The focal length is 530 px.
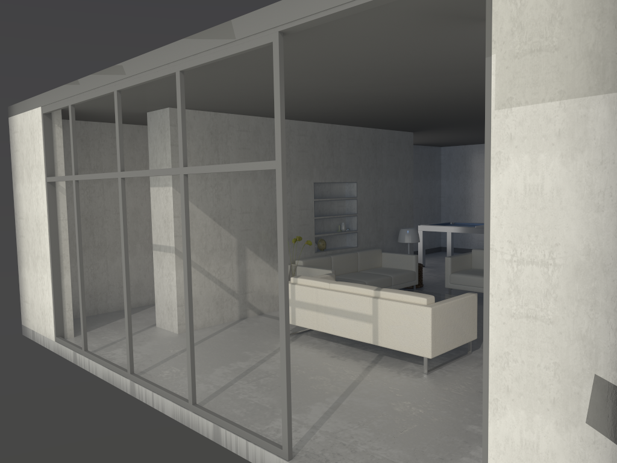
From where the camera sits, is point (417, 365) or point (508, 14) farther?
point (417, 365)

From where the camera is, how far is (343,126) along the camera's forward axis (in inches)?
307

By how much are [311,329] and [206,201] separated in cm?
190

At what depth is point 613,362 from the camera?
1.86 meters

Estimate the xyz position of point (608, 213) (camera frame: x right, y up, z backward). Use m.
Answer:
(1.03, 0.06, -1.84)

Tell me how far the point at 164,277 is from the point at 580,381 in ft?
16.2

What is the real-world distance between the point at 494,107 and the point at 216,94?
3.44 m

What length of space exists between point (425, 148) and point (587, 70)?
34.9ft

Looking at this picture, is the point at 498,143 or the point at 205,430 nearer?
the point at 498,143

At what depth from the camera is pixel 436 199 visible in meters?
12.7

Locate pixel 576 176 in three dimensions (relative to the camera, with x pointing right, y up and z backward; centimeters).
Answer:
(95, 20, -190)

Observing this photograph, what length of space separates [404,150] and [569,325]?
715 cm

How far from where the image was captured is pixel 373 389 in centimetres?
426

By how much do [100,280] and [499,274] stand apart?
237 inches

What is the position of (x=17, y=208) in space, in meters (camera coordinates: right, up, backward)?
(-3.47, 0.27, -6.36)

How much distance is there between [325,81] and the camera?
453 cm

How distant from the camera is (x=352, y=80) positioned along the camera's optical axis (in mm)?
4498

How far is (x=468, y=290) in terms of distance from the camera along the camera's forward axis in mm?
7298

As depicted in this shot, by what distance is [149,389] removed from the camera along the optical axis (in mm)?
4332

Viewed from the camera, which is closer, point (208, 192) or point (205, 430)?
point (205, 430)

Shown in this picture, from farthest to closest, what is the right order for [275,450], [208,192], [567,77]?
1. [208,192]
2. [275,450]
3. [567,77]

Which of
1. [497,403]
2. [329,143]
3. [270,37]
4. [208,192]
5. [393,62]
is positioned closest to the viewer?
[497,403]

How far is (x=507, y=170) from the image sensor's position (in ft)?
6.82
